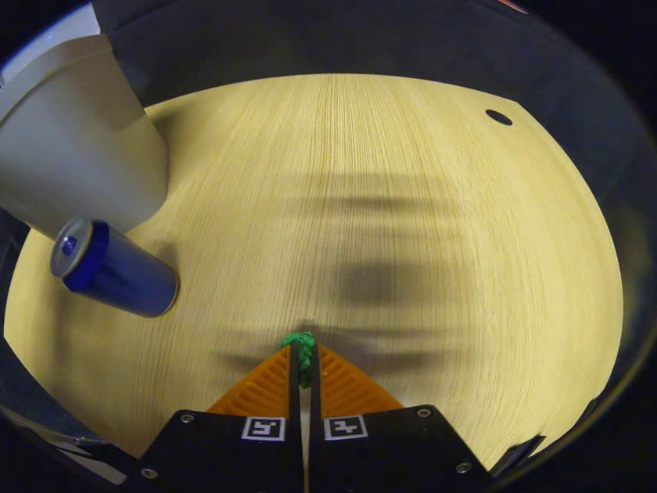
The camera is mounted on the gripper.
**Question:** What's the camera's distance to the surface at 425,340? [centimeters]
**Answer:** 18.0 cm.

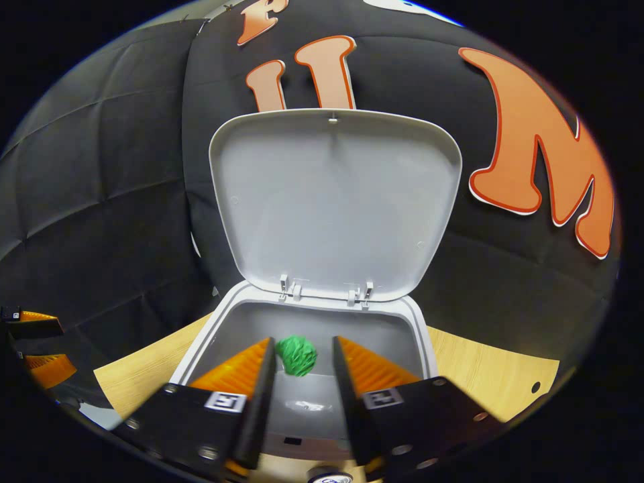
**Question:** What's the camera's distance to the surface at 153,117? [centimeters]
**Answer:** 44.7 cm.

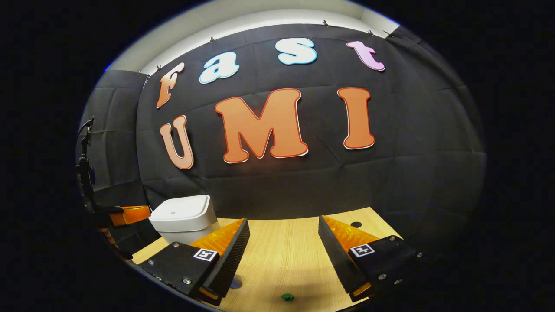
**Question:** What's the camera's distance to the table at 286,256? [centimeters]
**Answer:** 39.9 cm.

